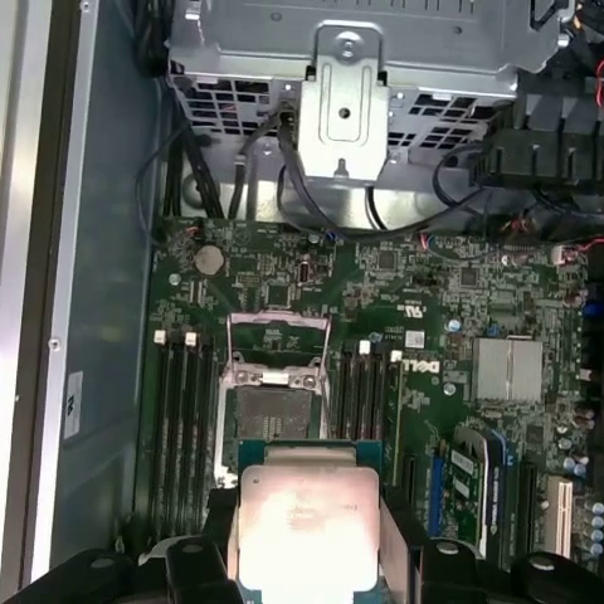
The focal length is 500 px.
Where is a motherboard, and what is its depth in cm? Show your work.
Pixel: (427, 345)
Endpoints: (144, 378), (587, 409)
Size in the image = sqrt((587 - 144)^2 + (409 - 378)^2) = 444 px
Actual size ≈ 30.5 cm
Distance from the camera = focal length * actual size / size in the image = 500 * 30.5 / 444 = 34.3 cm
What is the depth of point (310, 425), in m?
0.341
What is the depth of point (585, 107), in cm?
27.3
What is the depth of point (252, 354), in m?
0.344
